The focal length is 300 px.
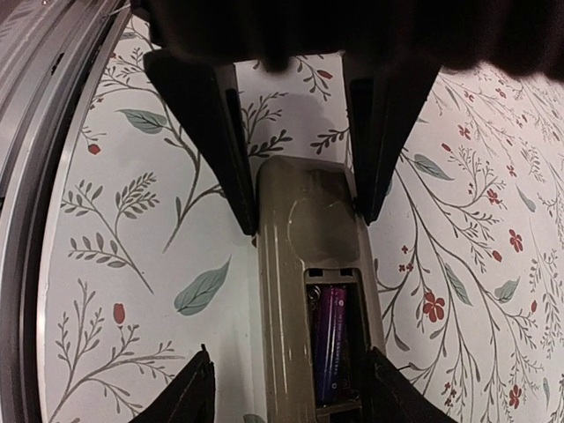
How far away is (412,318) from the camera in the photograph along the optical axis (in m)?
0.13

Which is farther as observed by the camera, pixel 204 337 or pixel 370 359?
pixel 204 337

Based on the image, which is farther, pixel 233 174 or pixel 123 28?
pixel 123 28

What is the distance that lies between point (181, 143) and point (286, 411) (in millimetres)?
132

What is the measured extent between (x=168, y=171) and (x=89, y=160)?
0.05m

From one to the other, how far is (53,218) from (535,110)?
0.48 meters

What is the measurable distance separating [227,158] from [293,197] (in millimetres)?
35

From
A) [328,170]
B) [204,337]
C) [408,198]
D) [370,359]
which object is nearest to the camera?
[370,359]

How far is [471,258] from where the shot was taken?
0.15 meters

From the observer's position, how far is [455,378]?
118mm

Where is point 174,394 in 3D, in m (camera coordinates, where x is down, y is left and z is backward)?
(0.048, 0.028, -0.065)

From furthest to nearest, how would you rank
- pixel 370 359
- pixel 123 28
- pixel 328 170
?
pixel 123 28 > pixel 328 170 > pixel 370 359

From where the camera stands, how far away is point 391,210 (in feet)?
0.51

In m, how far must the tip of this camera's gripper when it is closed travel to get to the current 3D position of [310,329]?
0.01

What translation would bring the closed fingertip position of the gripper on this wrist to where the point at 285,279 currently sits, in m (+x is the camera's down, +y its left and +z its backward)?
(-0.027, 0.000, -0.013)

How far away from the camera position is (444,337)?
0.13 m

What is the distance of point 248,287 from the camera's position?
123 mm

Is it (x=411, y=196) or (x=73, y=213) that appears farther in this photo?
(x=411, y=196)

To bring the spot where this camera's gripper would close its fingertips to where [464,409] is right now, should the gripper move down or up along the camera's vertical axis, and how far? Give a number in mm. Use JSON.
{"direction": "down", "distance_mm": 51}

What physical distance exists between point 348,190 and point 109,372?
0.420 ft

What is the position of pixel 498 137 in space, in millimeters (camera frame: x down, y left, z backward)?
(-65, -192, -216)

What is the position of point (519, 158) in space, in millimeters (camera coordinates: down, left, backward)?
(-46, -214, -211)

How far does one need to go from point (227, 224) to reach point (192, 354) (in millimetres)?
59

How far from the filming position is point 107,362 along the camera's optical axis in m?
0.10

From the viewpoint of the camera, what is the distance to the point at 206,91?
0.269 ft

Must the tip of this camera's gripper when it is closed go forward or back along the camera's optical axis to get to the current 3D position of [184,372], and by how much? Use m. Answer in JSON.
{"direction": "back", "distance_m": 0.018}

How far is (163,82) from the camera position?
7.8 centimetres
